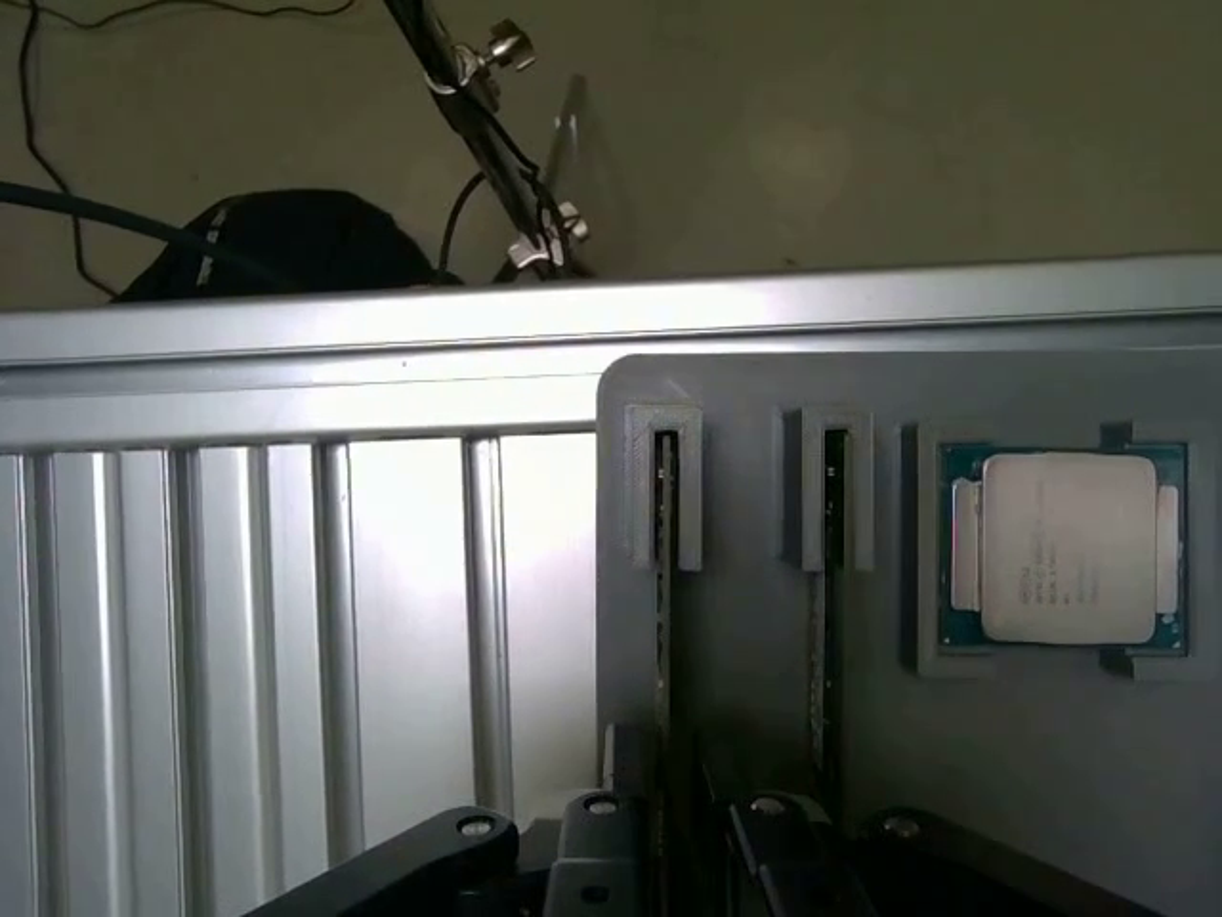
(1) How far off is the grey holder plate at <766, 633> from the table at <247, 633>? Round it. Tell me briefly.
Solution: Roughly 0.13 m.
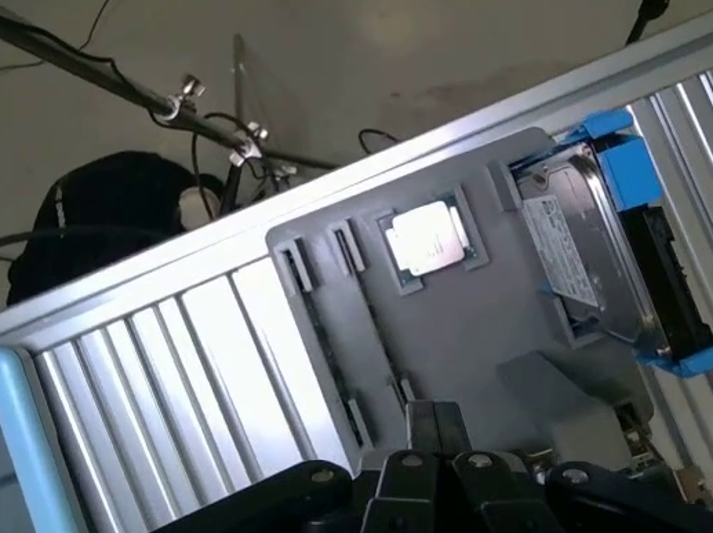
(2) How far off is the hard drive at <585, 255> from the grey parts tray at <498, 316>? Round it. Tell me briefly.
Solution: Roughly 0.12 m.
